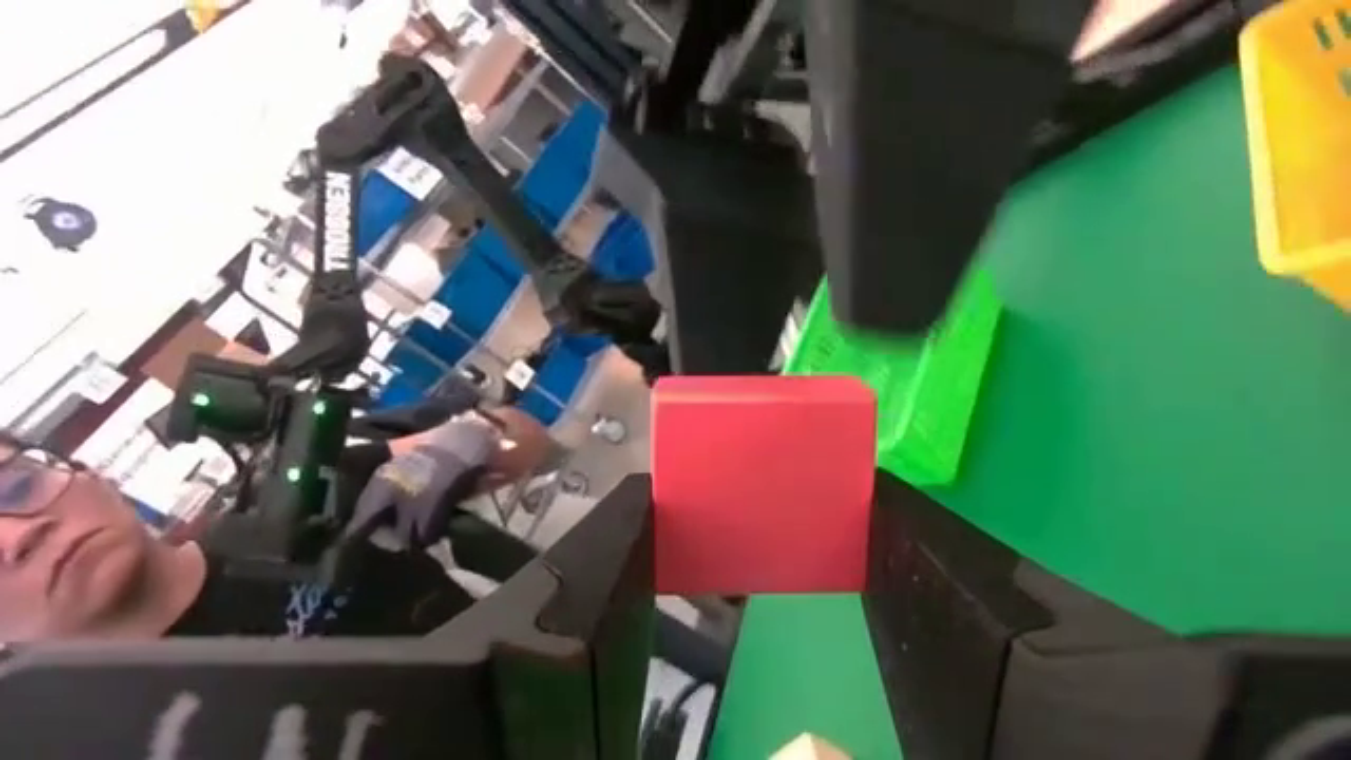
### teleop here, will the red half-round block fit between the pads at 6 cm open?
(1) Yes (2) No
1

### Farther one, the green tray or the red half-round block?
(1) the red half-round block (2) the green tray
2

